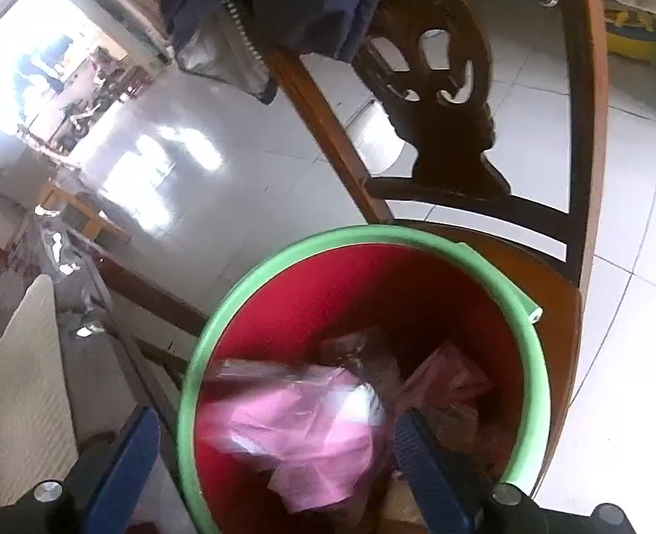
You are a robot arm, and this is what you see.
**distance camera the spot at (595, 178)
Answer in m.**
0.318

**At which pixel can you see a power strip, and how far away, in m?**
Not found.

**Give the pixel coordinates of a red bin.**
(469, 291)

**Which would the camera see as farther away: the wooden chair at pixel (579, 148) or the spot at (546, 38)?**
spot at (546, 38)

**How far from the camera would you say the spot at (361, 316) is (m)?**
0.341

